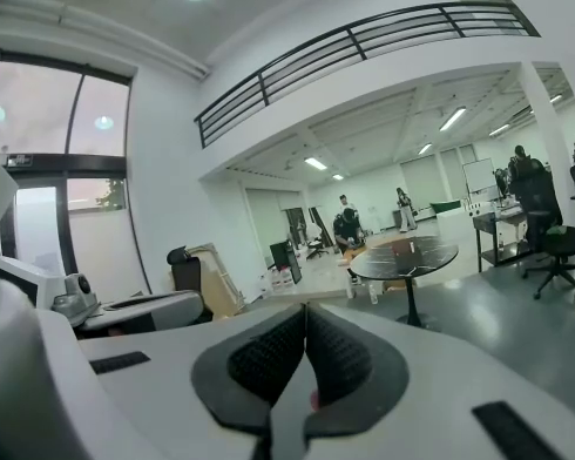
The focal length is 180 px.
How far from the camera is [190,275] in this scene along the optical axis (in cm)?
176.6

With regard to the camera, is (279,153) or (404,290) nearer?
(404,290)

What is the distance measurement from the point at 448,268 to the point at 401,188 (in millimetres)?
3913

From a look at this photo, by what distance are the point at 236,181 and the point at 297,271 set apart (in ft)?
8.700

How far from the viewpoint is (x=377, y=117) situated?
2.685 metres

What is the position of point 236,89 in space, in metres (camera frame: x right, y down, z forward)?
(-0.983, -2.496, 2.637)

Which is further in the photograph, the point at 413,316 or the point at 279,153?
the point at 279,153

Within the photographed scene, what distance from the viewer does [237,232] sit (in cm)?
382.1

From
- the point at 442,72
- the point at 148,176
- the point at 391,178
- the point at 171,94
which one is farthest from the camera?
the point at 391,178

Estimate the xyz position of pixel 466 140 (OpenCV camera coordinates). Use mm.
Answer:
(5890, -2915, 3746)

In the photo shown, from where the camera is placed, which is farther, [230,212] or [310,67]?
[230,212]

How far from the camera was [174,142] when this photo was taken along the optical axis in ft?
9.252

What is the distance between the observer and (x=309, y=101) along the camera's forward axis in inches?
78.27

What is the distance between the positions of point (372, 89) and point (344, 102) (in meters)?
0.386

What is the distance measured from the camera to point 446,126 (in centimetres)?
276.5

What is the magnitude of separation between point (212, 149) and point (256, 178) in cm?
182.8

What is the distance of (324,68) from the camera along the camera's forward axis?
6.418ft

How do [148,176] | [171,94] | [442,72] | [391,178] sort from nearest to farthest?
1. [442,72]
2. [148,176]
3. [171,94]
4. [391,178]

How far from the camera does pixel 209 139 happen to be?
3146 millimetres

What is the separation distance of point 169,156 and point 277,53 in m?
2.607

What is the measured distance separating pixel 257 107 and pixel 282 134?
2.614ft

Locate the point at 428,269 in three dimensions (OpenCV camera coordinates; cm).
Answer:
(79.1, 23.9, 82.2)

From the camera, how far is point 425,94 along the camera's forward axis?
6.026ft
